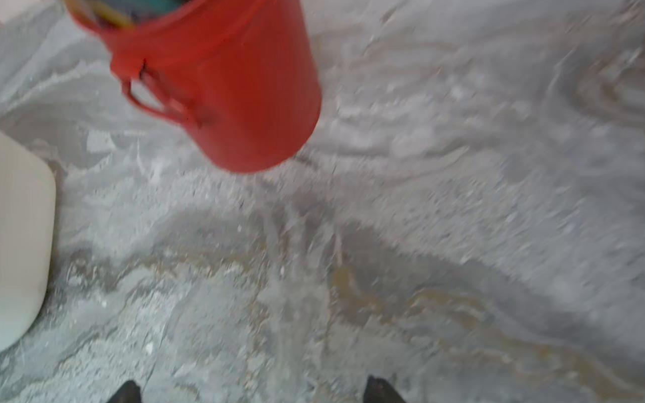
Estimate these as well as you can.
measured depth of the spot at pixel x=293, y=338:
17.7 cm
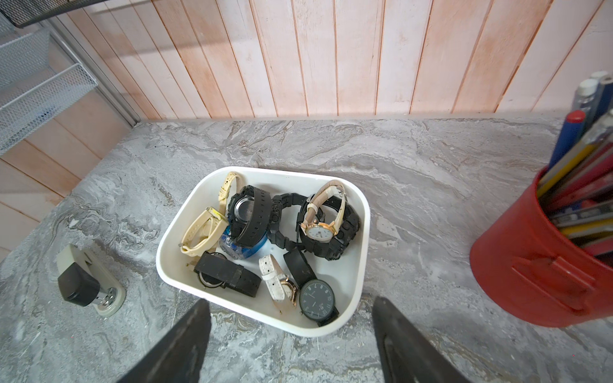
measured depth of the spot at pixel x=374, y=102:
42.2 cm
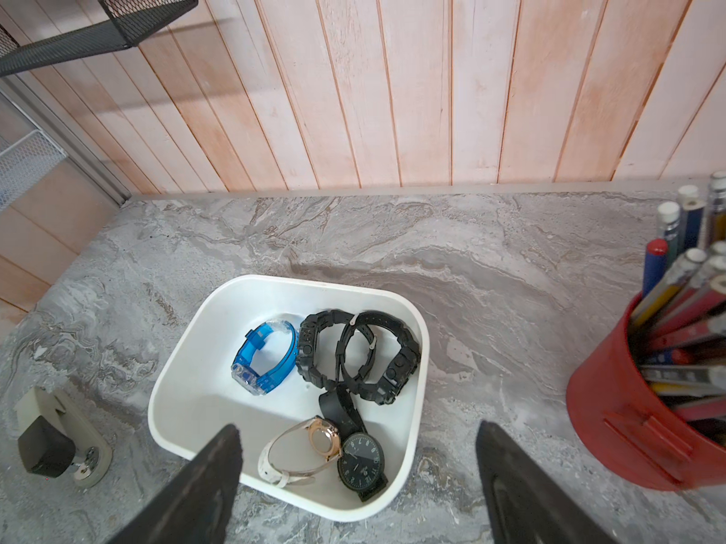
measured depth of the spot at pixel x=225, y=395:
33.3 cm
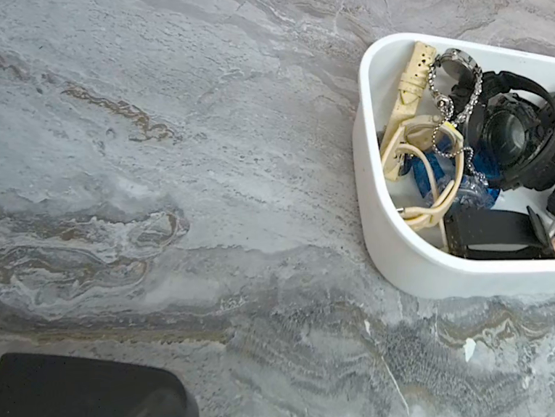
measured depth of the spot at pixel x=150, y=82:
34.0 cm
